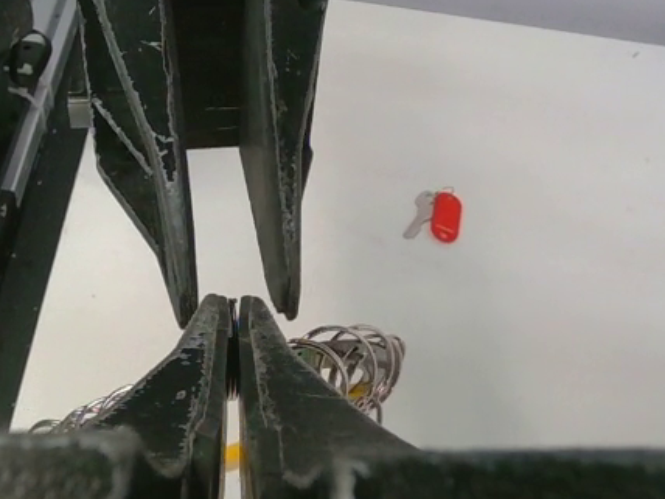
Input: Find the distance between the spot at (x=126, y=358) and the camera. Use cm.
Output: The camera is 40.7 cm from the spot at (x=126, y=358).
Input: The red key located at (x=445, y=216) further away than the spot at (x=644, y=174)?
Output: nope
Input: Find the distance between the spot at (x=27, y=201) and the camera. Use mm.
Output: The spot at (x=27, y=201) sits about 467 mm away.
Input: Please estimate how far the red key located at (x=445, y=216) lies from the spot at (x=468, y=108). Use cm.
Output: Best guess: 14.2 cm.
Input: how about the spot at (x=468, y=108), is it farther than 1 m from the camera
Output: nope
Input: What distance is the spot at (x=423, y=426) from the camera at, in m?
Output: Roughly 0.430 m from the viewpoint.
